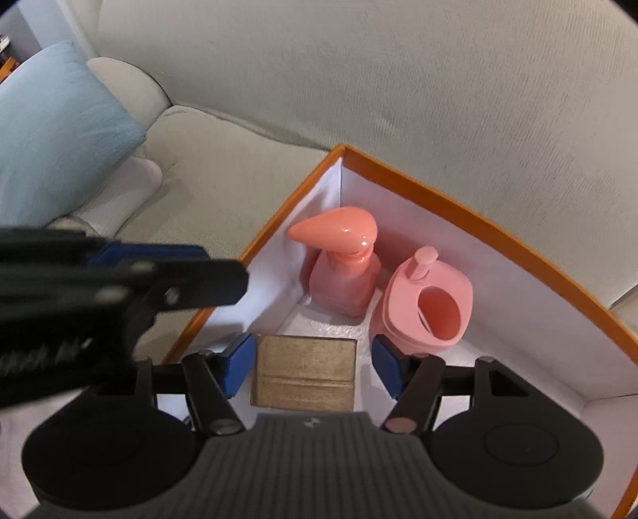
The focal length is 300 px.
- Of the two, pixel 416,280 and pixel 100,223, which one is farther back?
[a] pixel 100,223 [b] pixel 416,280
- [a]
- Of the two, pixel 203,374 and pixel 252,210, which one is farther back?
[a] pixel 252,210 [b] pixel 203,374
- [a]
- Of the two, pixel 412,299 and pixel 169,369, which one is farther back?
[a] pixel 412,299 [b] pixel 169,369
- [a]
- Check whether the distance from the camera to pixel 213,392 exceeds 0.04 metres.
[a] Yes [b] No
- [a]
